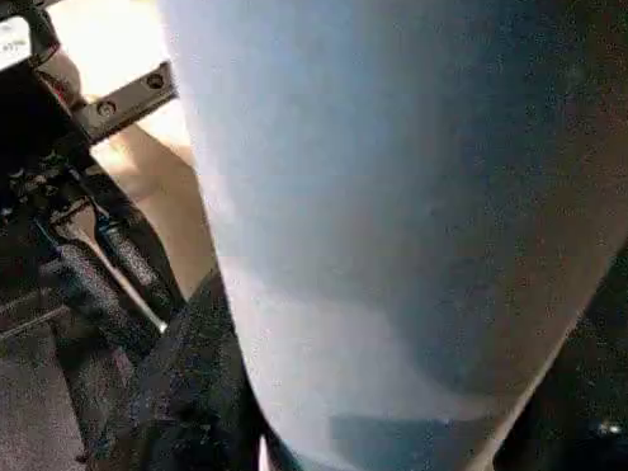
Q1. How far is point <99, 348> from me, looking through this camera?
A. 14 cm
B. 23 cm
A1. B

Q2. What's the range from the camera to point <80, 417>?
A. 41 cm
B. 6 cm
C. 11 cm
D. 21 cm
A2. D

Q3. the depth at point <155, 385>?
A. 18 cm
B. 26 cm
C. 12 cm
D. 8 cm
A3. D

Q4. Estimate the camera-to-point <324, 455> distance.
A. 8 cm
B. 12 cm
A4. A

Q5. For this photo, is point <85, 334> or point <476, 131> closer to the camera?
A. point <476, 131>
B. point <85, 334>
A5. A

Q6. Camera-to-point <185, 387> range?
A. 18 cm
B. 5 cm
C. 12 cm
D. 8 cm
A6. D

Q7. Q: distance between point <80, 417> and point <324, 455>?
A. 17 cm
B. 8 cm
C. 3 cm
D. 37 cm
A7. A

